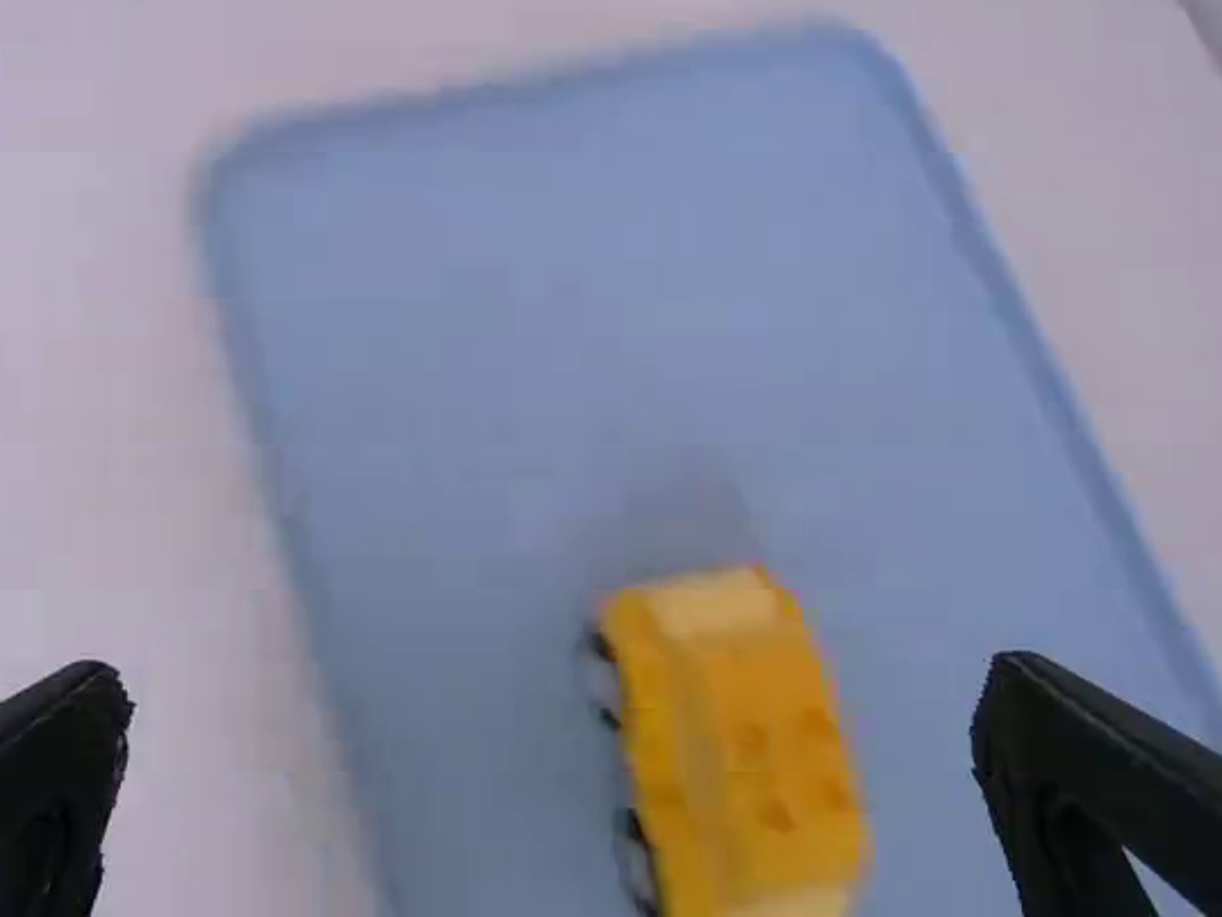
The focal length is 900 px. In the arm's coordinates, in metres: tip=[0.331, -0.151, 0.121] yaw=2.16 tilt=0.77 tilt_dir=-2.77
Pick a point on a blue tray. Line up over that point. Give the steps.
Blue tray: pixel (506, 326)
Where the gripper would land: (444, 674)
Gap right in the image ≈ 0.017 m
Gap up in the image ≈ 0.105 m
Image right, in the arm's axes = (cos(yaw), sin(yaw)) = (cos(2.16), sin(2.16)) = (-0.556, 0.831)
Image up, in the arm's axes = (-sin(yaw), cos(yaw)) = (-0.831, -0.556)
Move = gap right × image right + gap up × image up = 0.017 × (-0.556, 0.831) + 0.105 × (-0.831, -0.556) = (-0.097, -0.044) m
Goal = tip + move = (0.331, -0.151) + (-0.097, -0.044) = (0.234, -0.195) m
Length of the move = √((-0.097)² + (-0.044)²) = 0.107 m
Lined up already (within 0.02 m)? 0.107 ≥ 0.02, so no
